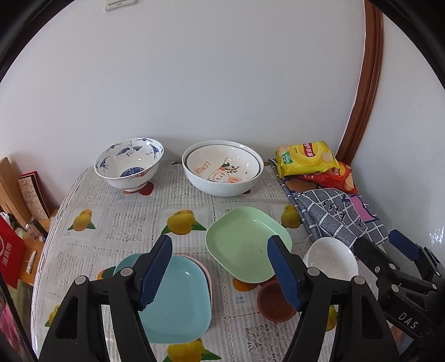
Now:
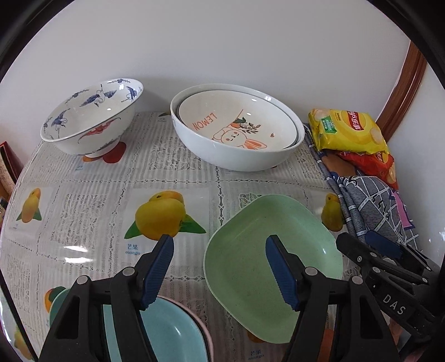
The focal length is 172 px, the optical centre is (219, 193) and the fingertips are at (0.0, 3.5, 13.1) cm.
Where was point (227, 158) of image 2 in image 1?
[217, 190]
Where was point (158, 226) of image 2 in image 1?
[180, 227]
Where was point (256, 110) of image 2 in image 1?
[235, 156]
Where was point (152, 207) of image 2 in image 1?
[176, 218]
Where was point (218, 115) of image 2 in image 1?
[210, 163]
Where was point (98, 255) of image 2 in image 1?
[144, 244]
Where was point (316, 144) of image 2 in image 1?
[279, 173]
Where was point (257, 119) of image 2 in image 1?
[235, 162]
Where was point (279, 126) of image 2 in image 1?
[249, 165]
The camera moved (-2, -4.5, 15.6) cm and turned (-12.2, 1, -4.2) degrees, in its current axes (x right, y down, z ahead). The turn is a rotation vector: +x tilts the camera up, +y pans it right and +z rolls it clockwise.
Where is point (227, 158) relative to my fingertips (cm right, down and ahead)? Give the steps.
In image 1: (217, 190)
Lens distortion: too large to triangulate
Depth ≈ 18.5 cm
Right of the camera = (x - centre x) × depth / focal length = (227 - 219) × 18.5 / 172 = 0.9 cm
Down from the camera = (y - centre y) × depth / focal length = (158 - 193) × 18.5 / 172 = -3.8 cm
Offset = (right, down, depth) - fingertips = (0.9, -3.8, 18.5) - (0.0, 3.5, 13.1) = (0.9, -7.3, 5.4) cm
Between the fingers? no
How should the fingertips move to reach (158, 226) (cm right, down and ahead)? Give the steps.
In image 1: (180, 227)
Lens distortion: small
With the camera's turn undone = (180, 227) rotated by (12.2, -1, 4.2) degrees = (176, 187)
Disparity in y = 187 - 226 = -39 px
Pixels from centre = 187 - 193 = -6 px
Depth = (focal length × move down - pixels from centre × move ahead) / disparity = (172 × (-4.5) - (-6) × 15.6) / (-39) = (-774 - (-93.6)) / (-39) = -680.4 / (-39) = 17.4 cm
Right of the camera ≈ -6.6 cm
Down from the camera ≈ 3.5 cm
Offset = (right, down, depth) - fingertips = (-6.6, 3.5, 17.4) - (0.0, 3.5, 13.1) = (-6.6, 0.0, 4.3) cm
Between the fingers? no
